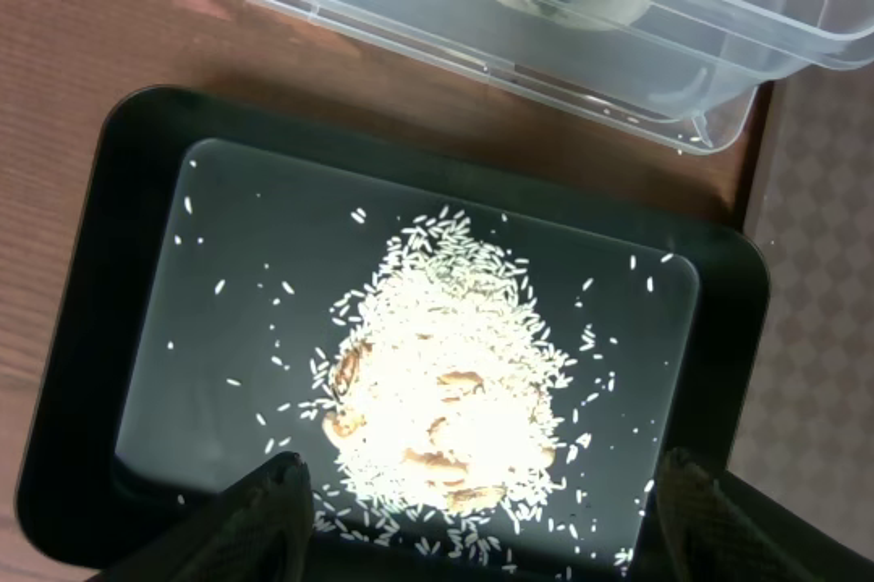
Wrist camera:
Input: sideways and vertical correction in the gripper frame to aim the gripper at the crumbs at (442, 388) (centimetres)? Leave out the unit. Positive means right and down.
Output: -1.6, +7.4
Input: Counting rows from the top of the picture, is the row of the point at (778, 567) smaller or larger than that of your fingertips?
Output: larger
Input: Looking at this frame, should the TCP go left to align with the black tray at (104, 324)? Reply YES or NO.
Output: YES
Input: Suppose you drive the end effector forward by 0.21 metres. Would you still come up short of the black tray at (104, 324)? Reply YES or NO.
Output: NO
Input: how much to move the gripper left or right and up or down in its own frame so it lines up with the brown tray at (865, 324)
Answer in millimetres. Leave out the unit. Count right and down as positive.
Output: +193, +57
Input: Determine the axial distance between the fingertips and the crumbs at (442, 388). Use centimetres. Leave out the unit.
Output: 12.6
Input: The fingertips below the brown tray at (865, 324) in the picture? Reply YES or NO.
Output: YES
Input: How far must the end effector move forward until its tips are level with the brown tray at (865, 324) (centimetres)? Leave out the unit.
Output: 15.6
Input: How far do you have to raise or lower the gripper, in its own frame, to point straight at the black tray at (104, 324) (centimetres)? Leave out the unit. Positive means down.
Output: +3.4
